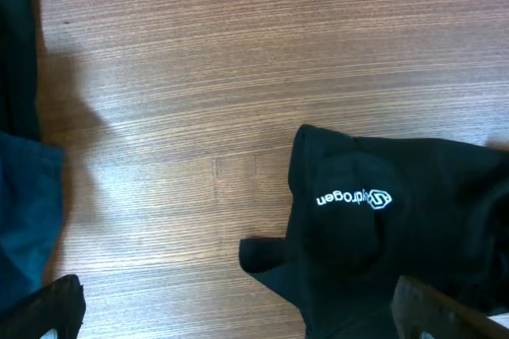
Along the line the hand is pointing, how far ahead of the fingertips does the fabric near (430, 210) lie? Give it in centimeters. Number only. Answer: 17.4
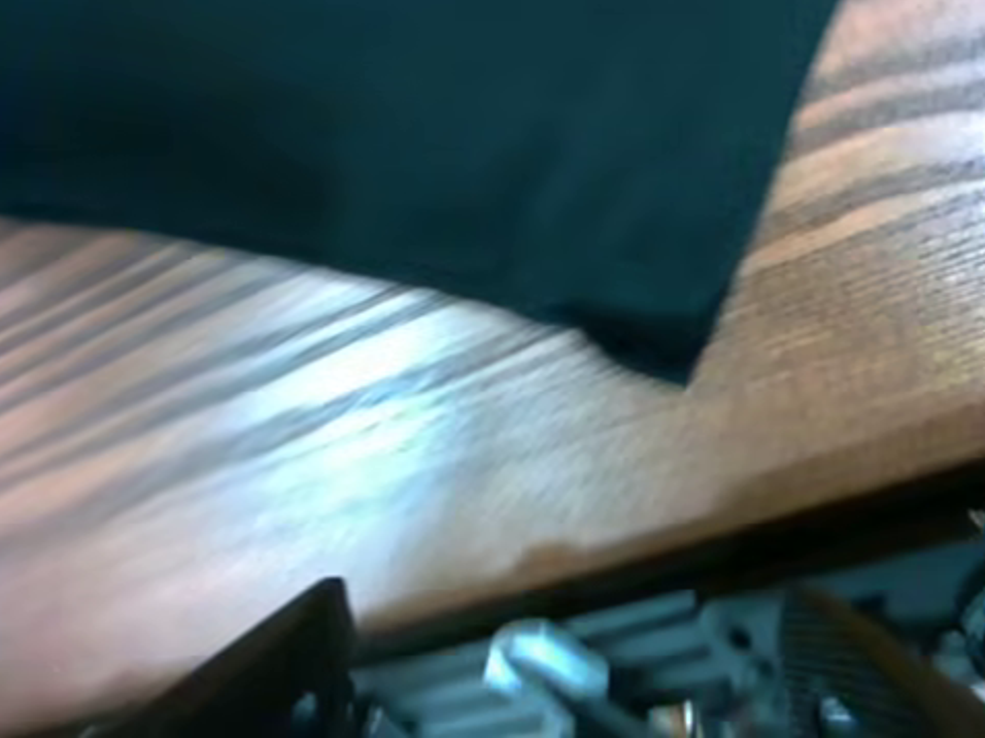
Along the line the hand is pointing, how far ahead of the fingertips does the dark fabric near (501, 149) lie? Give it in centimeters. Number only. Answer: 8.0
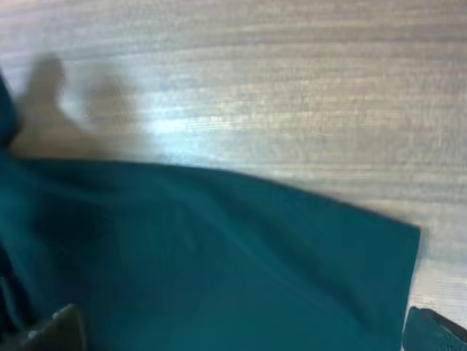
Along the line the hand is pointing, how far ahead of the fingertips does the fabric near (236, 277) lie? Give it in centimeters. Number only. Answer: 16.9
